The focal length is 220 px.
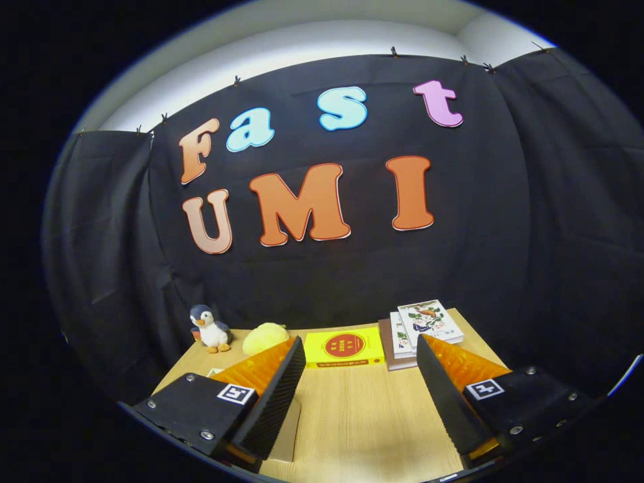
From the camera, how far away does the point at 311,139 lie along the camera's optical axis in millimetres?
777

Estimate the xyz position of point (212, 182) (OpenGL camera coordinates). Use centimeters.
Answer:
(-52.4, 31.3, -91.1)

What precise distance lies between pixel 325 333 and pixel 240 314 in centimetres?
53.5

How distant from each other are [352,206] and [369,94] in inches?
22.06

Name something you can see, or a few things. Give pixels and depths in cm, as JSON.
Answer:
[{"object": "yellow soft toy", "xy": [263, 337], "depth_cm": 63.3}, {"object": "yellow book", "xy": [343, 347], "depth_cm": 61.7}, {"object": "penguin plush", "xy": [209, 329], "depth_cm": 72.1}, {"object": "wooden table", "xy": [357, 415], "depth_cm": 35.8}]

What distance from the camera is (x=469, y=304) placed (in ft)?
2.522

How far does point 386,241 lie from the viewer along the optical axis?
0.799m

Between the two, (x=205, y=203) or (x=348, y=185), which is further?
(x=205, y=203)

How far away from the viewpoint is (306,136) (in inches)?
30.65

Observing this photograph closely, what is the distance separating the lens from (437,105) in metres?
0.646

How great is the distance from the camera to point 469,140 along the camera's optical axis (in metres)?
0.646

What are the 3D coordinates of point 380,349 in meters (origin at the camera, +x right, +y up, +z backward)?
(0.163, -0.373, -0.573)

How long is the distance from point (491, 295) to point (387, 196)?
2.255 feet

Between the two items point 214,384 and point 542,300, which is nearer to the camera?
point 214,384

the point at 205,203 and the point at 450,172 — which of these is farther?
the point at 205,203

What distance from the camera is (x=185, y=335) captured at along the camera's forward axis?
3.282ft

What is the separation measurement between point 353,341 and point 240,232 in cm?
67.7

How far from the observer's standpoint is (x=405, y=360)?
0.497 meters
